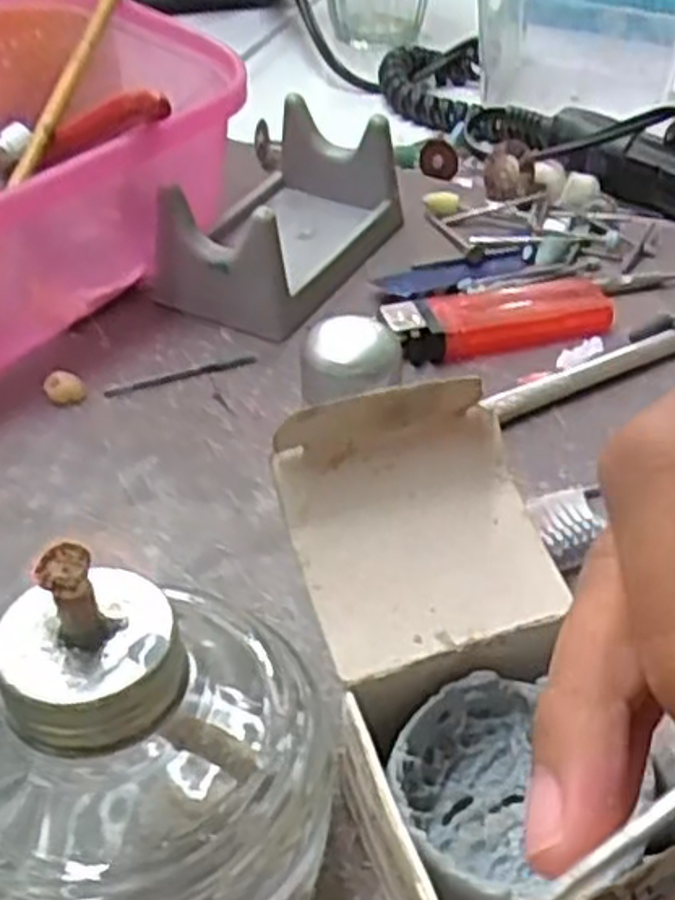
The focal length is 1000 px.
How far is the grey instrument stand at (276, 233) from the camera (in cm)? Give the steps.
Edge pixels: (174, 311), (384, 117)
Physical size ≈ 10.2 cm
Size in pixels = √((384 − 174)² + (311 − 117)²) = 286 px
Depth = focal length × physical size ÷ size in pixels = 1000 × 10.2 ÷ 286 = 35.7 cm
